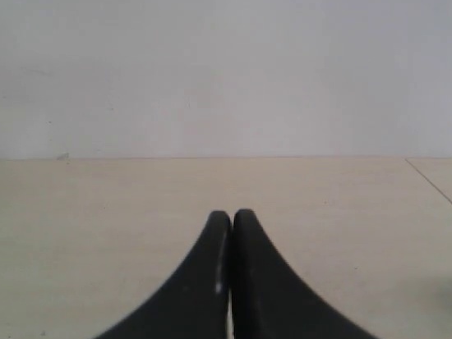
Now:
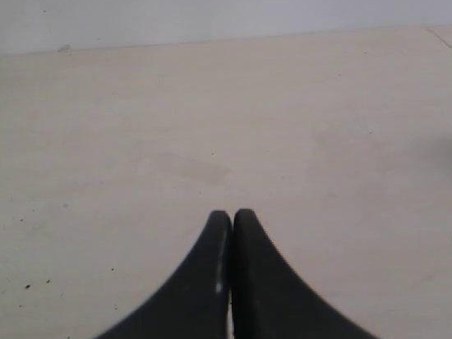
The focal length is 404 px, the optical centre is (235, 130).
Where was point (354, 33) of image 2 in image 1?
[339, 159]
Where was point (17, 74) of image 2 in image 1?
[13, 179]
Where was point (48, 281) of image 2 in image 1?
out of view
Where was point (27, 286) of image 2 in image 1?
out of view
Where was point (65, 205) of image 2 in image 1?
[41, 331]
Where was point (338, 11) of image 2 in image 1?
[324, 139]
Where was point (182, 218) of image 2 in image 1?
out of view
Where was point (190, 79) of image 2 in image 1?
[181, 195]
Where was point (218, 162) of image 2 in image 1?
hidden
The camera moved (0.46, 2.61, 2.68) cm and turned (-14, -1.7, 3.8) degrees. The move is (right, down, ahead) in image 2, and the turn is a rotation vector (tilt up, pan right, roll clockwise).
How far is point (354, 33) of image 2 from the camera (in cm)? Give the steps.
In image 1: (339, 159)
Lens distortion: small
Without the rotation = (339, 159) rotated by (14, 1.7, -3.8) degrees = (352, 52)
Shift in y = 52 - 33 = 19 px
Pixels from centre = 52 - 130 = -78 px
Depth = (focal length * move down - pixels from centre * move ahead) / shift = (404 * 2.61 - (-78) * 2.68) / 19 = (1054.44 - (-209.04)) / 19 = 1263.48 / 19 = 66.5 cm
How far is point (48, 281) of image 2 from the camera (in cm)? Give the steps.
In image 1: out of view, so can't triangulate
Depth by eye ~ 30.4 cm
